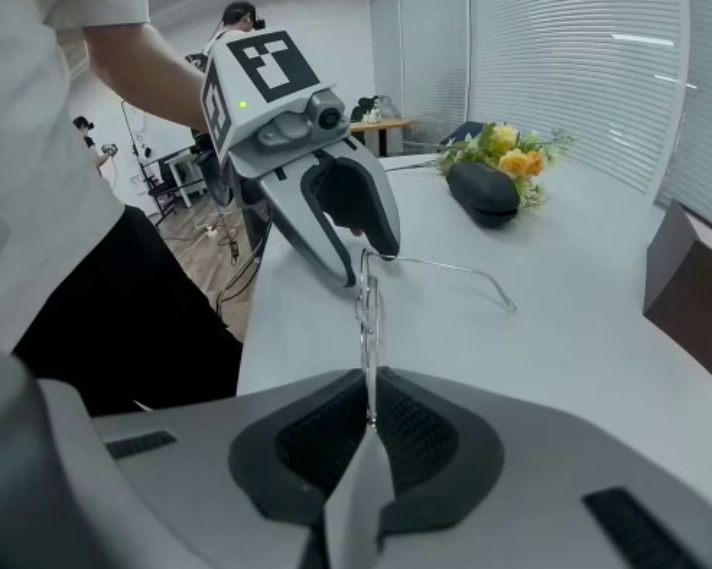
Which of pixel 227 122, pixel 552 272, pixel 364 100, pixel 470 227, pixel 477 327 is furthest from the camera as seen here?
pixel 364 100

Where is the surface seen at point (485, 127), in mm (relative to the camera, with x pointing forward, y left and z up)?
(284, -223, 270)

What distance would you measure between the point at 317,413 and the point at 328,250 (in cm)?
10.5

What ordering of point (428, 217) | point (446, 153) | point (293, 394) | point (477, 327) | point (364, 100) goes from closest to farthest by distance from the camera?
1. point (293, 394)
2. point (477, 327)
3. point (428, 217)
4. point (446, 153)
5. point (364, 100)

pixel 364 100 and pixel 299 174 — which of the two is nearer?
pixel 299 174

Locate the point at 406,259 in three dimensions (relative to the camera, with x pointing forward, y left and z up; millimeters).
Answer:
(228, -54, 27)

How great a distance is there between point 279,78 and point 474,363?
237 millimetres

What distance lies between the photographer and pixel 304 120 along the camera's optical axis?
0.134 metres

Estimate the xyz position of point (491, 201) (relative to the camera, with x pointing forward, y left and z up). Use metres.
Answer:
(0.224, -0.164, 0.099)

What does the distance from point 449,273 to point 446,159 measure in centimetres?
31.0

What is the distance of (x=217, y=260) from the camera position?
1.614 meters

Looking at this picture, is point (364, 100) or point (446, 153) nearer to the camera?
point (446, 153)

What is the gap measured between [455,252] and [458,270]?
3.2 centimetres

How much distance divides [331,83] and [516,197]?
242mm

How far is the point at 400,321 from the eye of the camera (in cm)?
17.5

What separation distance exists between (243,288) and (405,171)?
4.278ft

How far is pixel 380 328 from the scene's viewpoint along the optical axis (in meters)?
0.172

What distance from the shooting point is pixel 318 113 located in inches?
5.08

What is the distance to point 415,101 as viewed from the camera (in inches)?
63.62

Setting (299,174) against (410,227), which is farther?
(410,227)

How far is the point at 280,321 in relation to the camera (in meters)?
0.187

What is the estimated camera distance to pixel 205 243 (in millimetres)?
1852

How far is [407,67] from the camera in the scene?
4.852ft
